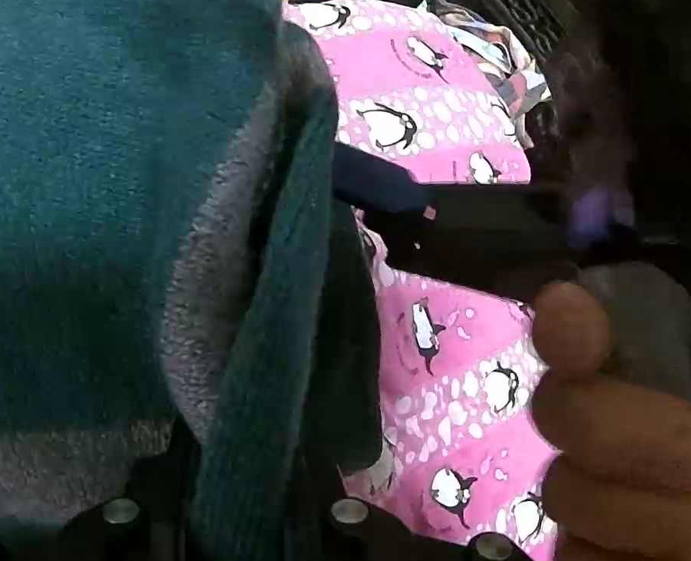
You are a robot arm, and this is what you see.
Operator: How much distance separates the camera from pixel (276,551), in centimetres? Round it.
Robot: About 7 centimetres.
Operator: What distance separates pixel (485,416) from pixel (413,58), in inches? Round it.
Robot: About 14 inches.
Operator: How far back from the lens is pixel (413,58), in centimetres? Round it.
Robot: About 44 centimetres.
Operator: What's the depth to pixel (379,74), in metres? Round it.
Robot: About 0.43 metres.
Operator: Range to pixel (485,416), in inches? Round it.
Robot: About 15 inches.
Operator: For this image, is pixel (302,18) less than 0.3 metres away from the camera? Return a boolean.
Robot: False
